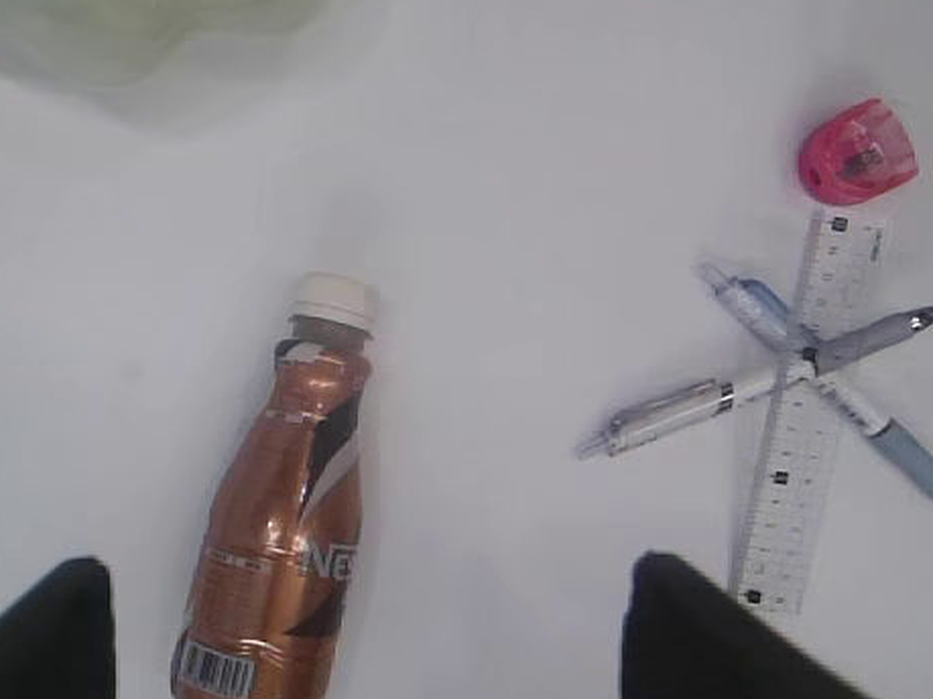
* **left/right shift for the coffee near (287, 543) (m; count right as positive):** -0.025
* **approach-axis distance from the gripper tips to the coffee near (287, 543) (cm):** 20.3
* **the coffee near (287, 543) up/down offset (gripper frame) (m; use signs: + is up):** -0.111
